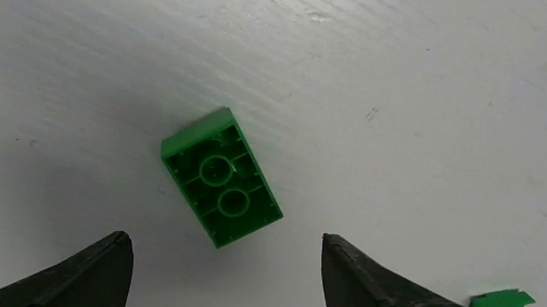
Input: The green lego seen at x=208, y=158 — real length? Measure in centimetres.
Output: approximately 4.9 cm
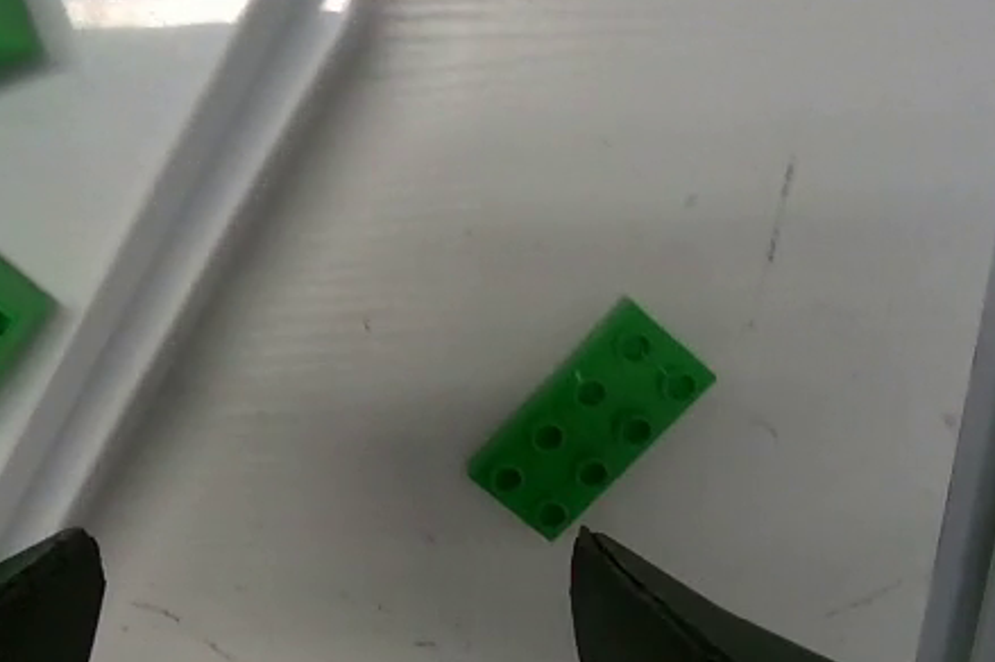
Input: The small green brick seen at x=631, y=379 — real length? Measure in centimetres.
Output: approximately 6.2 cm
